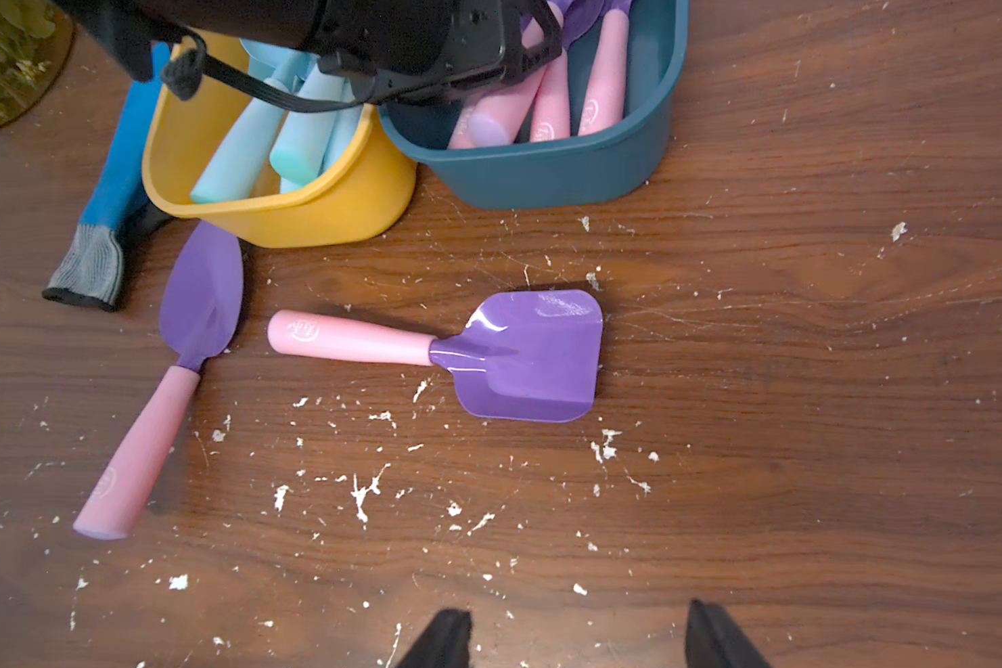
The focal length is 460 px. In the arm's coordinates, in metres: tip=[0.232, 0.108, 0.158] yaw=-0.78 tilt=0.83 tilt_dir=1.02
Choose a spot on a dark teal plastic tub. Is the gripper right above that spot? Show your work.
Dark teal plastic tub: at (593, 168)
Where the gripper would land: (633, 583)
Offset right in the image ≈ -0.006 m
Offset up in the image ≈ 0.190 m
Image right, in the arm's axes = (cos(yaw), sin(yaw)) = (cos(-0.78), sin(-0.78)) = (0.711, -0.703)
Image up, in the arm's axes = (-sin(yaw), cos(yaw)) = (0.703, 0.711)
Move = offset right × image right + offset up × image up = -0.006 × (0.711, -0.703) + 0.190 × (0.703, 0.711) = (0.129, 0.139) m
New position = tip + move = (0.232, 0.108) + (0.129, 0.139) = (0.361, 0.247) m
Distance to move = √(0.129² + 0.139²) = 0.190 m
Lined up (within 0.02 m)? 0.190 ≥ 0.02, so no
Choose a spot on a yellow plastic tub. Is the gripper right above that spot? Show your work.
Yellow plastic tub: at (350, 205)
Where the gripper would land: (633, 583)
Offset right in the image ≈ -0.154 m
Offset up in the image ≈ 0.194 m
Image right, in the arm's axes = (cos(yaw), sin(yaw)) = (cos(-0.78), sin(-0.78)) = (0.711, -0.703)
Image up, in the arm's axes = (-sin(yaw), cos(yaw)) = (0.703, 0.711)
Move = offset right × image right + offset up × image up = -0.154 × (0.711, -0.703) + 0.194 × (0.703, 0.711) = (0.027, 0.246) m
New position = tip + move = (0.232, 0.108) + (0.027, 0.246) = (0.259, 0.354) m
Distance to move = √(0.027² + 0.246²) = 0.247 m
Lined up (within 0.02 m)? 0.247 ≥ 0.02, so no
